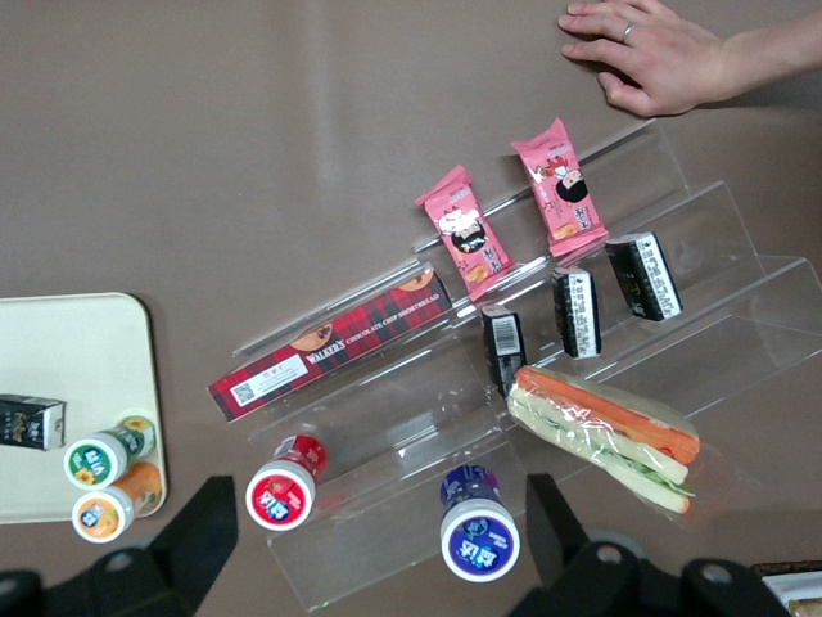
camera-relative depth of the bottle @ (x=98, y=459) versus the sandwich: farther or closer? farther
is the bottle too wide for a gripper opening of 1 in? yes
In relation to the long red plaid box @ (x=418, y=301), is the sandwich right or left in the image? right
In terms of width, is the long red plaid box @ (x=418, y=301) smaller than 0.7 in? no
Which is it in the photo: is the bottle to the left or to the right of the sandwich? left
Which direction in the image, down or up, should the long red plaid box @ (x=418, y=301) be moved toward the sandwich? down
